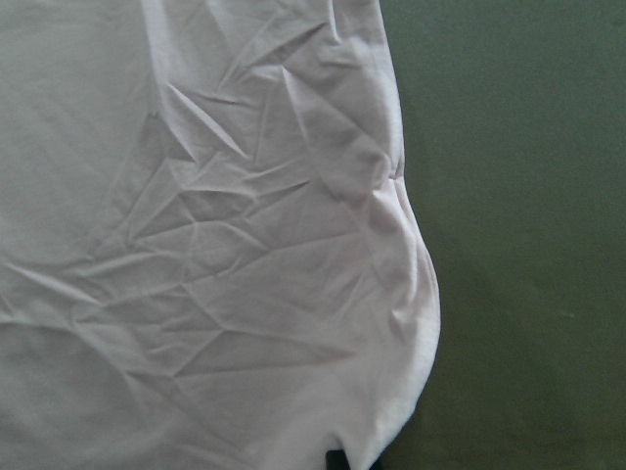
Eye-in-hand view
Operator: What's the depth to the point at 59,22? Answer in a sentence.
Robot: From the lens, the point at 59,22 is about 21.8 centimetres away.
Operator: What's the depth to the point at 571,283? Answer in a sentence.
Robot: From the lens, the point at 571,283 is about 18.1 centimetres away.
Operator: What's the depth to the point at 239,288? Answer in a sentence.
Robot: From the lens, the point at 239,288 is about 19.5 centimetres away.
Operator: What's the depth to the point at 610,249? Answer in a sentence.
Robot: From the lens, the point at 610,249 is about 18.0 centimetres away.
